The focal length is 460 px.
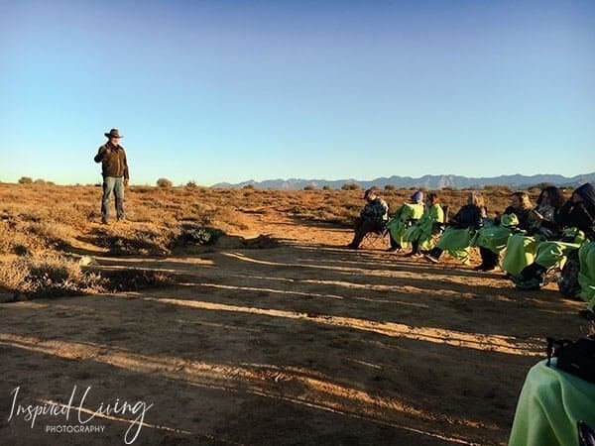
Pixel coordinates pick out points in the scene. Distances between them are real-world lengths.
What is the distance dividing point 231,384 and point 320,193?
114 feet

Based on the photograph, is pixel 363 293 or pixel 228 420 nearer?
pixel 228 420

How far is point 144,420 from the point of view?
2.87 m

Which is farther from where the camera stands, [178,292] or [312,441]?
[178,292]

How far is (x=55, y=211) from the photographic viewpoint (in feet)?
39.9

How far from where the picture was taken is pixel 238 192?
36750 mm

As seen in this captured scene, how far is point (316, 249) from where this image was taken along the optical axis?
1146 cm

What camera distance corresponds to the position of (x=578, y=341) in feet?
5.64

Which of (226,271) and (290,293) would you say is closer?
(290,293)

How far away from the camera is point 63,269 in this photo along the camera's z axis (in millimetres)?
6461

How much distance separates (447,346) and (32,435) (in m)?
3.54

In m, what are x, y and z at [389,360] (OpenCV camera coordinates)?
(0.81, 1.21, 4.05)

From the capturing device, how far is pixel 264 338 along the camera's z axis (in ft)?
14.6

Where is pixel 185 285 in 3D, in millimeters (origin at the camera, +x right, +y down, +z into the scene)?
(-1639, 925, 6723)

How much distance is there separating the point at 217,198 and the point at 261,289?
22.2 metres

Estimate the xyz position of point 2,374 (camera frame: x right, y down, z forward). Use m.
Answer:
(-2.19, 1.12, 3.39)

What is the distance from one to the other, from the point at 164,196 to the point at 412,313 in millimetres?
22113

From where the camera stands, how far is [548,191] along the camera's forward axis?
308 inches

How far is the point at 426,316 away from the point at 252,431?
3.33 m

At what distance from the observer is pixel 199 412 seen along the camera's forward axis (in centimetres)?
298

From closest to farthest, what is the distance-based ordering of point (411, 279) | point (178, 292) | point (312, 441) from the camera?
point (312, 441) → point (178, 292) → point (411, 279)

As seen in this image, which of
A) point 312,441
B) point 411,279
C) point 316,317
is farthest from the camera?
point 411,279

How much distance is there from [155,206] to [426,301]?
15407mm
